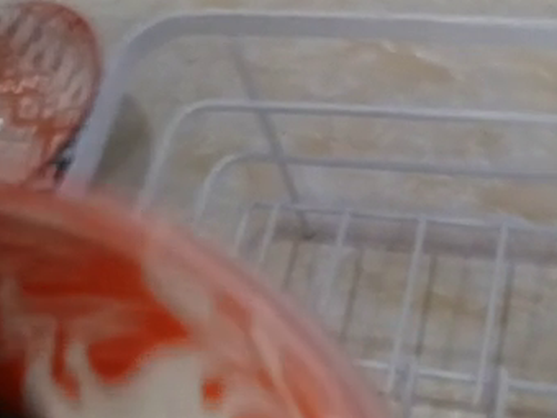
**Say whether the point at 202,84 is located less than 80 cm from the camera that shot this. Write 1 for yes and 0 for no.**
1

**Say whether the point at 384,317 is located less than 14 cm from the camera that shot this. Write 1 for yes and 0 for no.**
0

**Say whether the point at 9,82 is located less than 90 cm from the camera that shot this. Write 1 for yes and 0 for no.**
1

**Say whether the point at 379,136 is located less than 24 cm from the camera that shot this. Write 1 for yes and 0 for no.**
0

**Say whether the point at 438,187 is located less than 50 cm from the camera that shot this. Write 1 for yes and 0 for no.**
1

